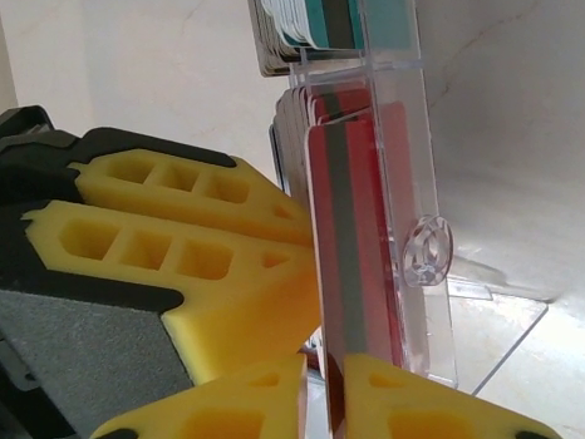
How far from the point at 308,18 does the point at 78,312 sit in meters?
0.069

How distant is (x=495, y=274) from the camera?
20.7 centimetres

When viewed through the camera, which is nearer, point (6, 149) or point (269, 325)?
point (269, 325)

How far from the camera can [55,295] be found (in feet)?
0.273

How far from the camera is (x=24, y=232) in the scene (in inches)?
3.78

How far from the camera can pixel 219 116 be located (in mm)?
314

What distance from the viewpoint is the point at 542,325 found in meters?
0.198

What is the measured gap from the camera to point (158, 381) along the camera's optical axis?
93mm

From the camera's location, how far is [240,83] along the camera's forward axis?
290mm

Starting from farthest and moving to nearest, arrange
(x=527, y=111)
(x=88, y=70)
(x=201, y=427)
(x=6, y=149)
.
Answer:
(x=88, y=70) > (x=527, y=111) > (x=6, y=149) > (x=201, y=427)

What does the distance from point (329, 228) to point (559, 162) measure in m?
0.121

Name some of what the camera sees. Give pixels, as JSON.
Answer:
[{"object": "clear rack", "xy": [426, 243]}]

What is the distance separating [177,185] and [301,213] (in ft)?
0.103

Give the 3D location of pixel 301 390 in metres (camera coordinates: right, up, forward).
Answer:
(0.002, -0.027, 0.080)

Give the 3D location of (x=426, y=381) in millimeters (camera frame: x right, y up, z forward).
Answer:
(21, -26, 78)

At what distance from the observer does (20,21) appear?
0.518 metres

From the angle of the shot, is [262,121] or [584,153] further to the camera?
[262,121]

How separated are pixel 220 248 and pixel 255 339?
0.020 metres
